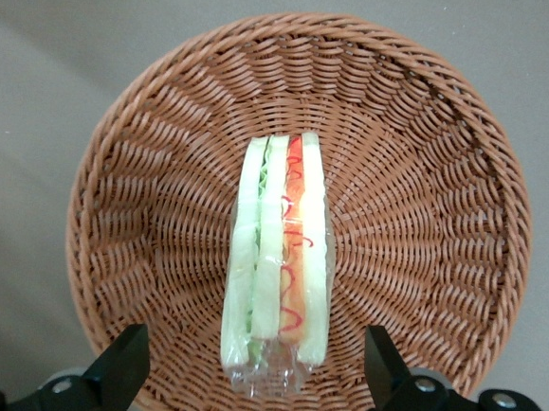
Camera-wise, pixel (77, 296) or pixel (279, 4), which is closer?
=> pixel (77, 296)
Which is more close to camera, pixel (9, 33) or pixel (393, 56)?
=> pixel (393, 56)
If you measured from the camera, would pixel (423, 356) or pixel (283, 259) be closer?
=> pixel (283, 259)
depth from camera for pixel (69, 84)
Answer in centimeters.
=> 27.8 centimeters
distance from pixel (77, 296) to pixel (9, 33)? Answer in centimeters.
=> 19.9 centimeters
